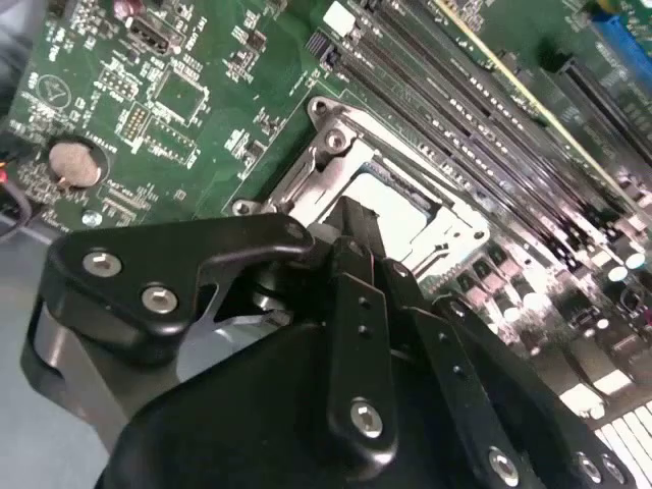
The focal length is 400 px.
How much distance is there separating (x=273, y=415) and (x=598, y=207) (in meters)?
0.181

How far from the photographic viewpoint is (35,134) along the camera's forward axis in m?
0.165

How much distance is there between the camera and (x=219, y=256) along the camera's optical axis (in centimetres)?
8.9

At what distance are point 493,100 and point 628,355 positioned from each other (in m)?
0.161

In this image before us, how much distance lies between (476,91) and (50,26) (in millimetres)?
159

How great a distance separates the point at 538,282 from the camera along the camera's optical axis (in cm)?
20.7

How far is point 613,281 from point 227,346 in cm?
20.2

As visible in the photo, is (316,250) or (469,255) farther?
(469,255)

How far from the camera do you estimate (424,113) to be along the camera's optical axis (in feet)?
0.520

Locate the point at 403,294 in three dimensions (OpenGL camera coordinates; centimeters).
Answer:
(2.2, -1.5, -11.2)

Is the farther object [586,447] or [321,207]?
[321,207]

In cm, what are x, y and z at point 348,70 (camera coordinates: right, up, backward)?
(0.9, 6.4, -15.0)

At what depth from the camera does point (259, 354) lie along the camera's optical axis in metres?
0.075

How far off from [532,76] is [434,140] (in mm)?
43

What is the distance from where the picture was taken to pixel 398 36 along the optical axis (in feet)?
0.471

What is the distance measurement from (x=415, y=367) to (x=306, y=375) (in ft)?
0.088

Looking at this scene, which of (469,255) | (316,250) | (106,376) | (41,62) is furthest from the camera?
(469,255)

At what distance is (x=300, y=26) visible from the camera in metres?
0.145

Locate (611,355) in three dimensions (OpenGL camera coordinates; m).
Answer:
(0.152, -0.060, -0.211)

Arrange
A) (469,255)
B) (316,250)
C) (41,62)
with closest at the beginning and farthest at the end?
(316,250) < (41,62) < (469,255)

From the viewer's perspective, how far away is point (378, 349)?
0.079 metres

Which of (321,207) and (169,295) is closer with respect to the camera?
(169,295)

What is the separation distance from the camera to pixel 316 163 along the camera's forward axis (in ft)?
0.549
